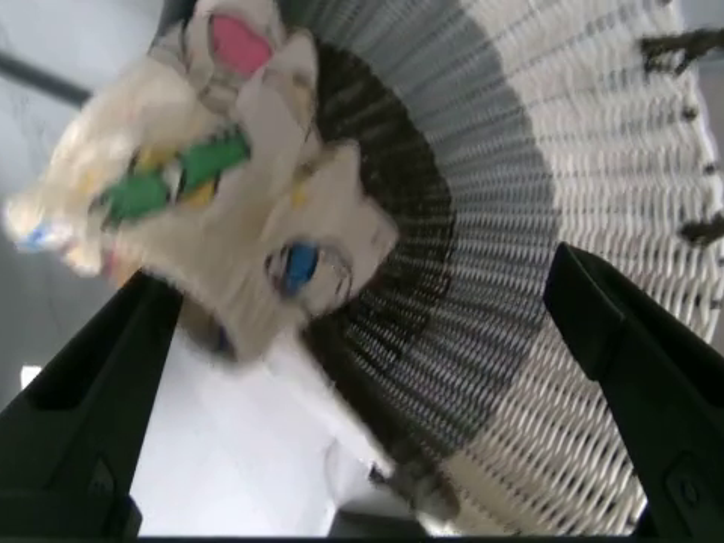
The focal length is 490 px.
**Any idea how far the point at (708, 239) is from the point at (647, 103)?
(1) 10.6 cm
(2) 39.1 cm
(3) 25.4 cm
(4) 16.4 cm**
(1)

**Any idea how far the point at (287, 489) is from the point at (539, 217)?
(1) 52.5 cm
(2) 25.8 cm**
(1)

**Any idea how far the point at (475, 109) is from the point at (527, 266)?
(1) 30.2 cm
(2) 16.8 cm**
(2)

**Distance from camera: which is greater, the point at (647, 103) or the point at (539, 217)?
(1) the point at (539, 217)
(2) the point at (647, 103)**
(1)

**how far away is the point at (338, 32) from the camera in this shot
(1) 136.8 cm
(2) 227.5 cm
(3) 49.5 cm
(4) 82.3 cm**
(3)

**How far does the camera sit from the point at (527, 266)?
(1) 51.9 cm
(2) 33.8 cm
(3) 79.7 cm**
(1)

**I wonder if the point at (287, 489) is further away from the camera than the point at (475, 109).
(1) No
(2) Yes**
(2)

